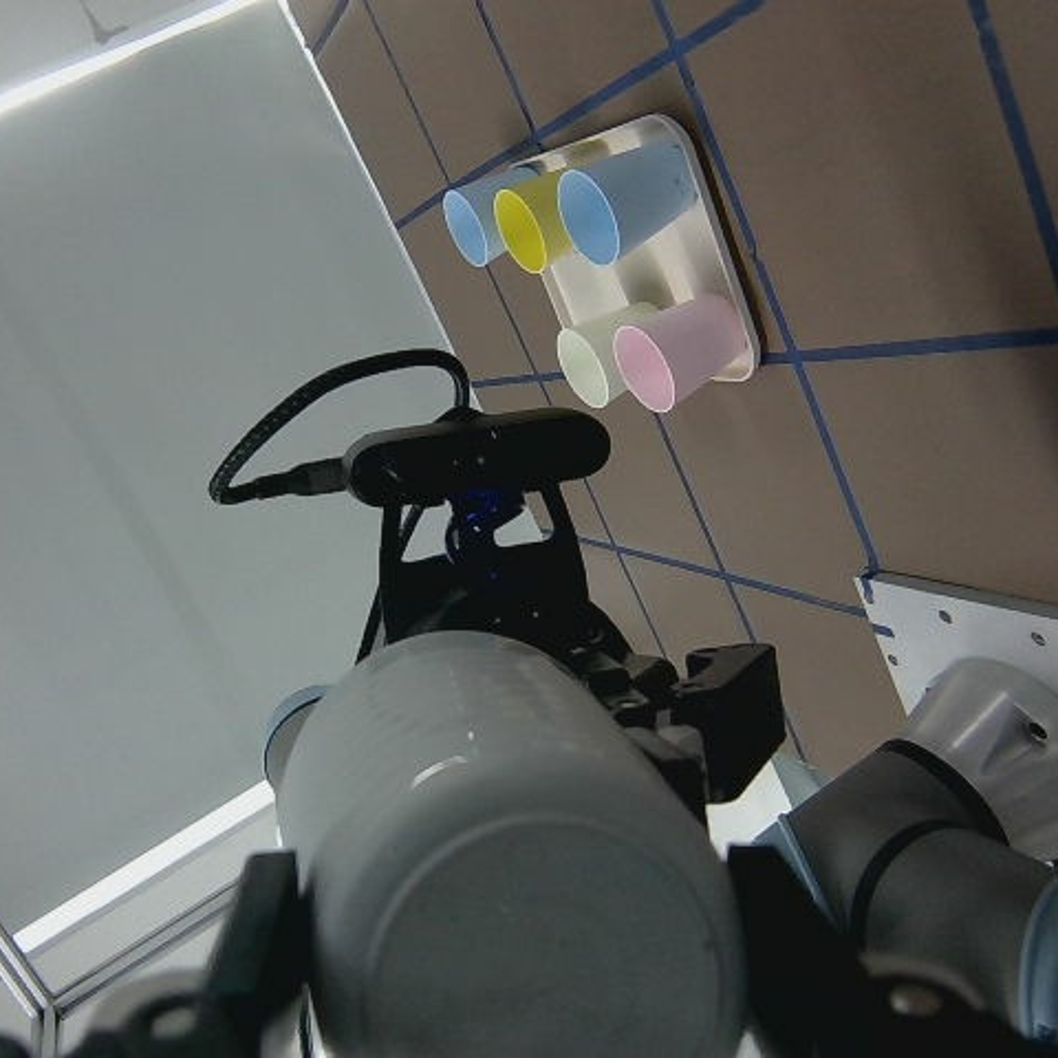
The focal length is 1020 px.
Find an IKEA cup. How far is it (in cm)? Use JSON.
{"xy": [668, 353], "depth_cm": 77.4}
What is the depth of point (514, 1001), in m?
0.151
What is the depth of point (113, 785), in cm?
173.1
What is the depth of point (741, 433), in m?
0.896
